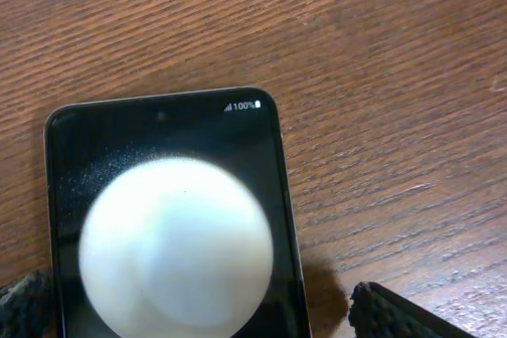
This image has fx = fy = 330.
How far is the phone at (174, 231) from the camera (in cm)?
9.9
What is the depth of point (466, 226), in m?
0.109
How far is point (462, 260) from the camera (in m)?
0.107
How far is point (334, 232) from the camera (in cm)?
10.7
